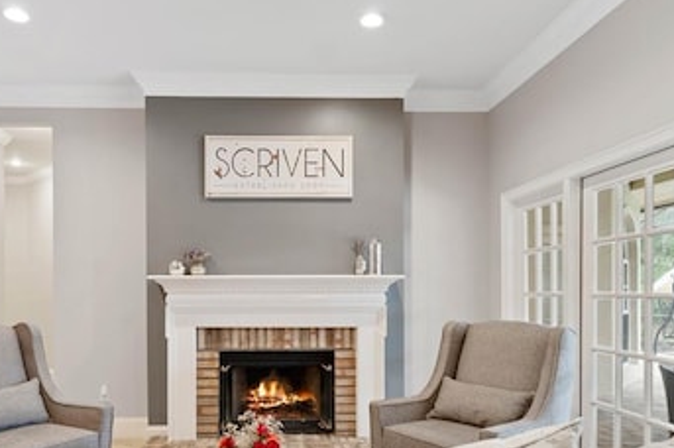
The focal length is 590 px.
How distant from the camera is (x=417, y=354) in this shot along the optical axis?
4.70 meters

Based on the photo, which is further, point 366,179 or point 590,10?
point 366,179

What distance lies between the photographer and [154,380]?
168 inches

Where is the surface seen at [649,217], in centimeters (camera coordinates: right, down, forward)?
(150, -2, 304)

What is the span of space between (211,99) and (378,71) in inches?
48.5

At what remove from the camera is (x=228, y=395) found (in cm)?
429

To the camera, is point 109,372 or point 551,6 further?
point 109,372

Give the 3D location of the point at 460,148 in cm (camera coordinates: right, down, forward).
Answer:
(97, -58, 492)

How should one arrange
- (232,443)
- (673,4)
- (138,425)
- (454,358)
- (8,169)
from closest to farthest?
(232,443) → (673,4) → (454,358) → (138,425) → (8,169)

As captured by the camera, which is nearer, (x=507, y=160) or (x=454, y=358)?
(x=454, y=358)

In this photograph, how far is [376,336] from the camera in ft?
14.2

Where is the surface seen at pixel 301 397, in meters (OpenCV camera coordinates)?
(-0.28, 1.35, 4.44)

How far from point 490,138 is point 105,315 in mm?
3340

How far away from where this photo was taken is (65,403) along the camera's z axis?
3.01 m

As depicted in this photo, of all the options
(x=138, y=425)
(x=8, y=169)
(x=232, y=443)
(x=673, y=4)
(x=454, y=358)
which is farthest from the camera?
(x=8, y=169)

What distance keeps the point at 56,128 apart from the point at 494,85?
336 centimetres

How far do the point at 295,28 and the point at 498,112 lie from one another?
6.17 ft

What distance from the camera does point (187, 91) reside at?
14.3ft

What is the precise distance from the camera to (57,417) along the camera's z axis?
300 centimetres

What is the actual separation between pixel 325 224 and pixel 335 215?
0.35 ft

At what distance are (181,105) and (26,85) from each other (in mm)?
1216

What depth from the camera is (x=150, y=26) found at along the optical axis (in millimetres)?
3521

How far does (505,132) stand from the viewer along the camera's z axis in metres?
4.61
